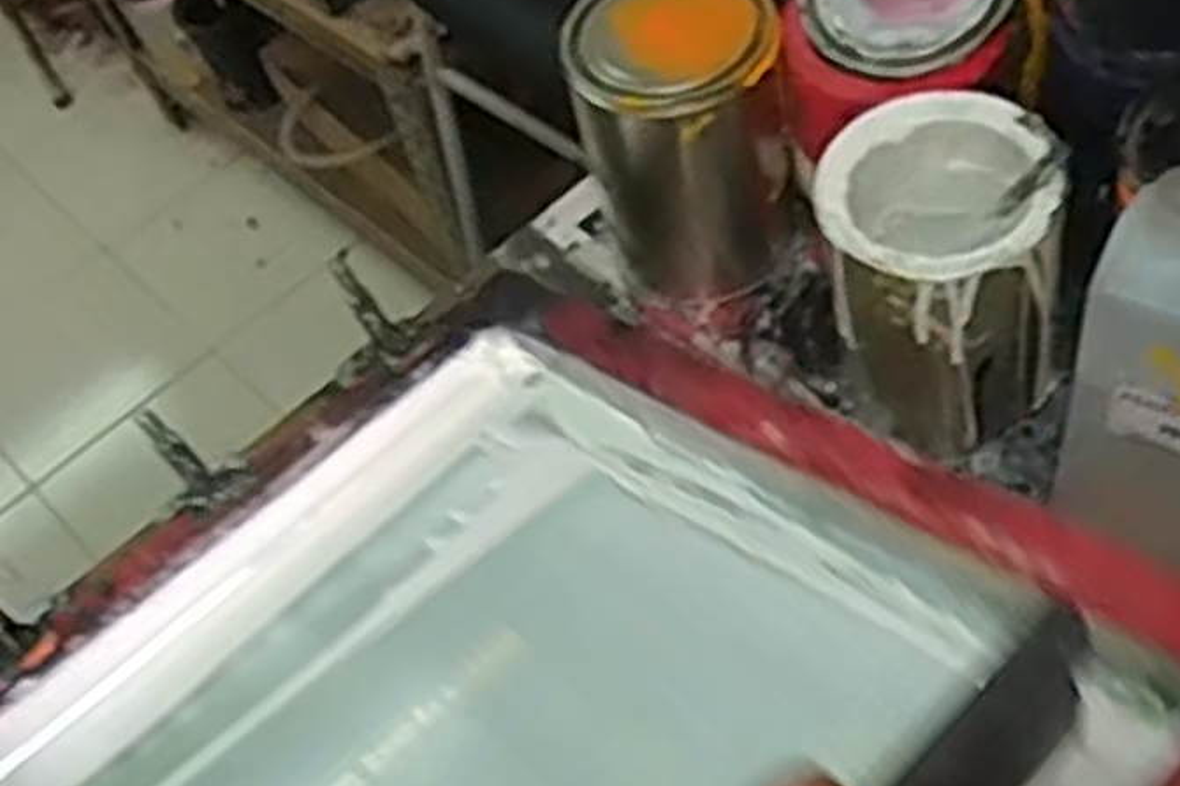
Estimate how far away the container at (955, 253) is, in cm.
67.0
